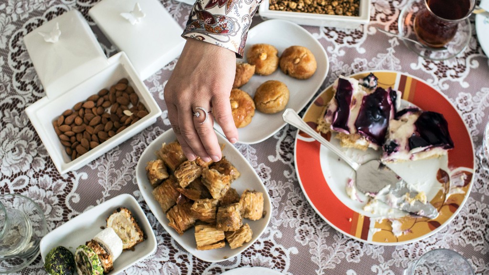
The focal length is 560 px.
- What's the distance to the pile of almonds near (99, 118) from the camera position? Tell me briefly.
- I'd estimate 31.3 in.
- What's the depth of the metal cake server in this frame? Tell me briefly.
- The depth is 30.8 in.
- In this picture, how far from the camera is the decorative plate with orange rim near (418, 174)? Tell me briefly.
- About 31.0 in from the camera.
